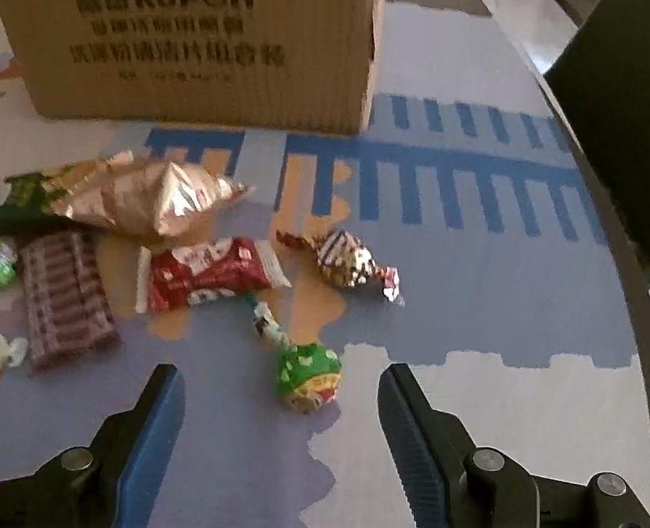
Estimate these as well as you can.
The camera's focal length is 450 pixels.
* **further back: the spot at <505, 49> or the patterned table located at <540, 412>:** The spot at <505, 49>
* **measured depth of the twisted striped candy located at <348, 258>:** 7.4 inches
* **farther one between the spot at <299, 513> and the spot at <539, 117>:** The spot at <539, 117>
* **closer one (the spot at <183, 348>, the spot at <220, 490>):** The spot at <220, 490>
